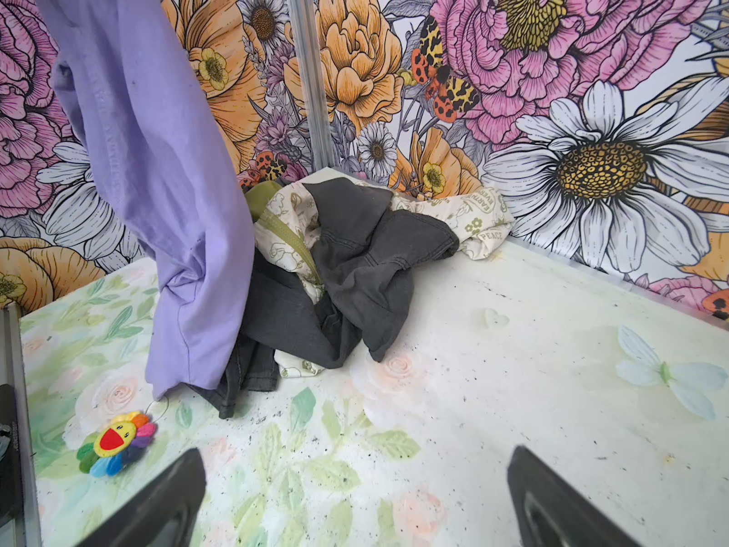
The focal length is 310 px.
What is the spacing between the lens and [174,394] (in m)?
0.39

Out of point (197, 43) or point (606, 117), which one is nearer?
point (606, 117)

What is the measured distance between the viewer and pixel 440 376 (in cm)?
37.9

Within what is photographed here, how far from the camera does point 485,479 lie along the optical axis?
0.30 m

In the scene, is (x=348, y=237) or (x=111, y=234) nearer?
(x=348, y=237)

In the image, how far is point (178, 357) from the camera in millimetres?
327

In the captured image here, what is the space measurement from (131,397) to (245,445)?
184 millimetres

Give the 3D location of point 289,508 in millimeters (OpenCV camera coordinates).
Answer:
(-74, 216, 288)

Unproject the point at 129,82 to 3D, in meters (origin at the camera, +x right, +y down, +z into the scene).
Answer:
(-0.200, -0.152, 0.262)

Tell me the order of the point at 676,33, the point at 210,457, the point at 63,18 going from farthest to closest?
the point at 676,33
the point at 210,457
the point at 63,18

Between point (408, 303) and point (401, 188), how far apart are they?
0.42m

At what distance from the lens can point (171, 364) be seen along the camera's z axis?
0.33m

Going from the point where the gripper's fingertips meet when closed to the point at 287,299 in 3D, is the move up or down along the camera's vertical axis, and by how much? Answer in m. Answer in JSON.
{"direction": "up", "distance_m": 0.023}

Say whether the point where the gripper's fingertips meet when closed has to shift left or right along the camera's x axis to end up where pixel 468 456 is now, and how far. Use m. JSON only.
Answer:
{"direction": "right", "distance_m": 0.111}

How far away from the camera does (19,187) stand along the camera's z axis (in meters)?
0.49

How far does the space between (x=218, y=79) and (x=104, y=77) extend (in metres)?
0.44

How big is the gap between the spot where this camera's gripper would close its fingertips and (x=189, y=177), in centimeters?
27.9

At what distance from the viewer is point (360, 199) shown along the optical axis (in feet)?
1.70

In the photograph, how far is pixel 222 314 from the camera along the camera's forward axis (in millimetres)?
318

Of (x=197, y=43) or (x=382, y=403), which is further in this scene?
(x=197, y=43)

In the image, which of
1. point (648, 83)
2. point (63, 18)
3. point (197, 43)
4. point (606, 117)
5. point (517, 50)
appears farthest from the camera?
point (197, 43)

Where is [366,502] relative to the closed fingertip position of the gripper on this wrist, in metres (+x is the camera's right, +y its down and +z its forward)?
(0.005, 0.154, 0.196)

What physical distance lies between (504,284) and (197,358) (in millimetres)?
436

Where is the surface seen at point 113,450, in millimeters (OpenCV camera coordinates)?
(-279, 183, 320)

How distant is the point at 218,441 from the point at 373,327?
0.22 meters

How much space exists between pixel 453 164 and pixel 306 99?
422mm

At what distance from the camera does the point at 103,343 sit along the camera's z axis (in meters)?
0.46
